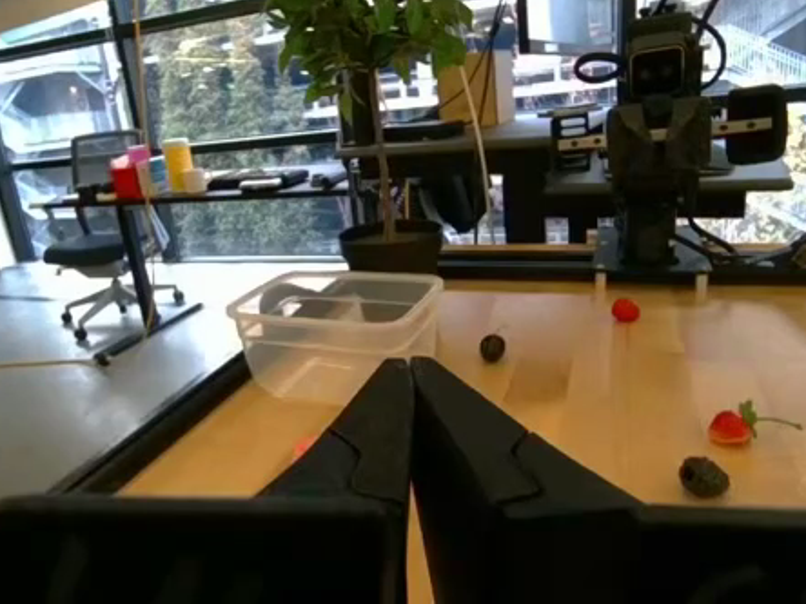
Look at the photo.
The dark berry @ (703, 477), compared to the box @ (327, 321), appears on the right side in the image.
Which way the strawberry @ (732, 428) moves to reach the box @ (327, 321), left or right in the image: left.
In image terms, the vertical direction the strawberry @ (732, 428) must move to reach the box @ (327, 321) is up.
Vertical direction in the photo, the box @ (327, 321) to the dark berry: down.
